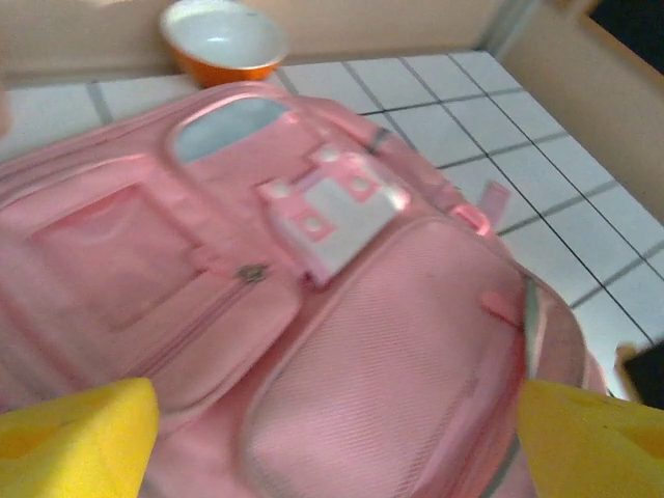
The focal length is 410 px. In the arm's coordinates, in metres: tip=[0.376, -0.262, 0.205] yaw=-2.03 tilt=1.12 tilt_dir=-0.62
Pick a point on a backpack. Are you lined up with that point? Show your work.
Backpack: pixel (241, 246)
Where the gripper would land if lowered straight down: (255, 471)
Offset right in the image ≈ -0.021 m
Offset up in the image ≈ 0.124 m
Image right, in the arm's axes = (cos(yaw), sin(yaw)) = (cos(-2.03), sin(-2.03)) = (-0.443, -0.896)
Image up, in the arm's axes = (-sin(yaw), cos(yaw)) = (0.896, -0.443)
Move = offset right × image right + offset up × image up = -0.021 × (-0.443, -0.896) + 0.124 × (0.896, -0.443) = (0.120, -0.036) m
Goal = tip + move = (0.376, -0.262) + (0.120, -0.036) = (0.496, -0.298) m
Distance to move = √(0.120² + (-0.036)²) = 0.125 m
Lined up (within 0.02 m)? 0.125 ≥ 0.02, so no
